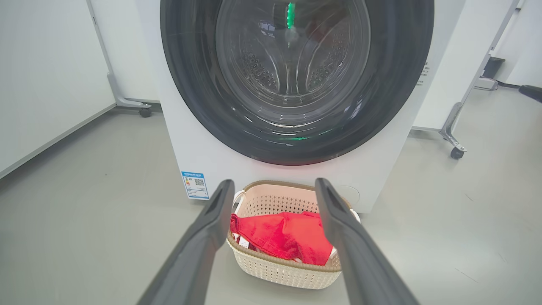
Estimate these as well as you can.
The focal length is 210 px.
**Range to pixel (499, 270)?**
Roughly 0.641 m.

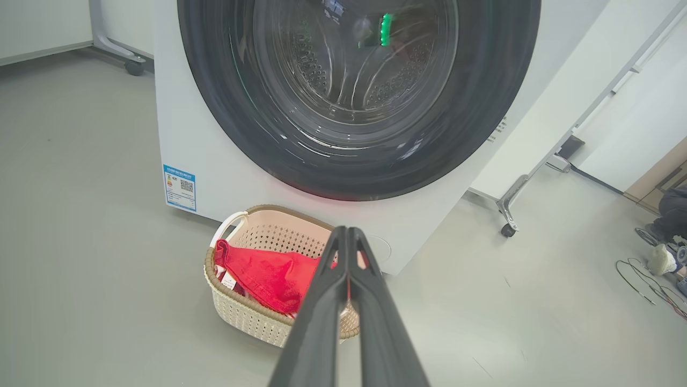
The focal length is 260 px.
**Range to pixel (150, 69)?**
Roughly 0.932 m.

